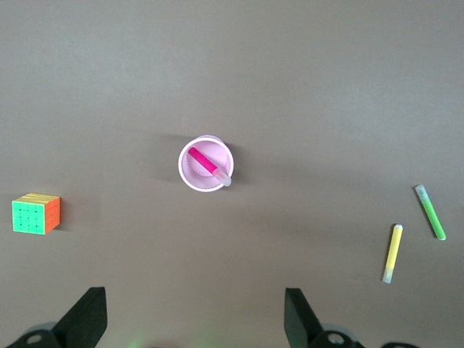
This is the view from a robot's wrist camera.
* **lateral and vertical fingertip move to the pink marker at (x=194, y=153) (cm; positive means right and down):** (-2.8, -9.7)
* **forward reach from the fingertips to the pink cup at (x=196, y=176) (cm):** 41.4
* **wrist frame vert delta from the tool axis to the pink cup at (x=196, y=176) (cm; positive means down):** -5.4
